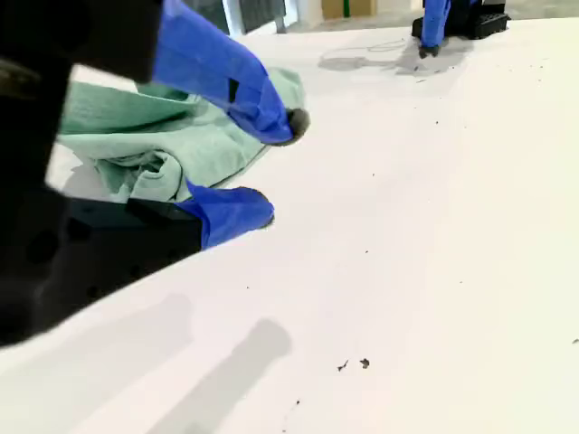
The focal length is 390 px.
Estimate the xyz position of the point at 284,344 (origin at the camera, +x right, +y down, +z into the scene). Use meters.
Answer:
(-0.012, 0.070, 0.182)

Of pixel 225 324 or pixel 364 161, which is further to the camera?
pixel 364 161

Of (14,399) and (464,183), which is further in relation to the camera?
(464,183)

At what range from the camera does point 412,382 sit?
0.161m

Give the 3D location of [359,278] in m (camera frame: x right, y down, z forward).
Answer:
(0.027, 0.041, 0.210)

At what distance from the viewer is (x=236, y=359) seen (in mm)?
179

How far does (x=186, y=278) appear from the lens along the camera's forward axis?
22.6 cm

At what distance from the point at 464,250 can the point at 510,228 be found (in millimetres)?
35

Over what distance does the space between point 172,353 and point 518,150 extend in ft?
0.921

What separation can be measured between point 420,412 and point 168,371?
0.109 meters

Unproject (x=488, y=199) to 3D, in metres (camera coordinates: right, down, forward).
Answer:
(0.115, -0.007, 0.254)

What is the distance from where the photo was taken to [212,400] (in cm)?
16.5

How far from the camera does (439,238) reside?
22.8 cm

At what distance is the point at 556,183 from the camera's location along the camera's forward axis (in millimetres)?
260

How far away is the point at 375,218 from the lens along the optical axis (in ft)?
0.824

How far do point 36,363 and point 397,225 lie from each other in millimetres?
204

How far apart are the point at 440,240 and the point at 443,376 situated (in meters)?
0.088

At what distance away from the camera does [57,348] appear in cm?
19.5

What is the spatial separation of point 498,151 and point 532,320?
16.9cm

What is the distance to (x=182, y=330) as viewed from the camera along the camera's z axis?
0.643ft
